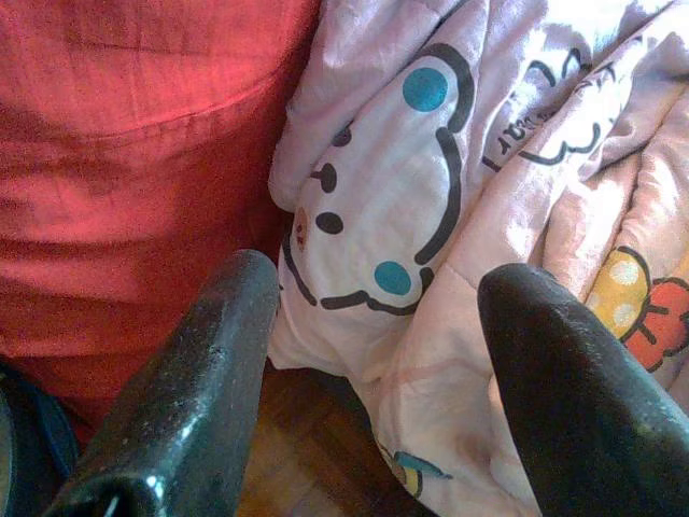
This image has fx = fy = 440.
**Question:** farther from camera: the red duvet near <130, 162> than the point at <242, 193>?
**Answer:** No

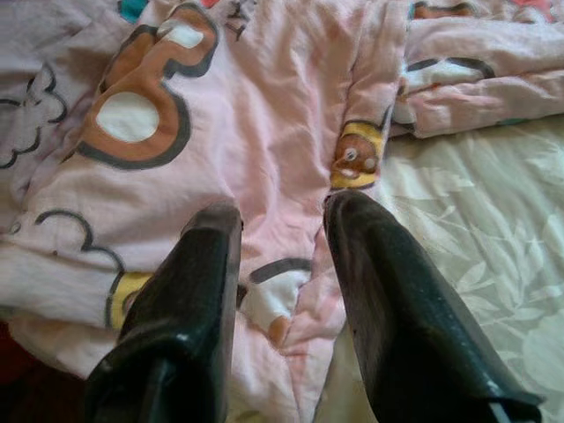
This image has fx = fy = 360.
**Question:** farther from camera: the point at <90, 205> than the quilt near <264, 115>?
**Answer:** No

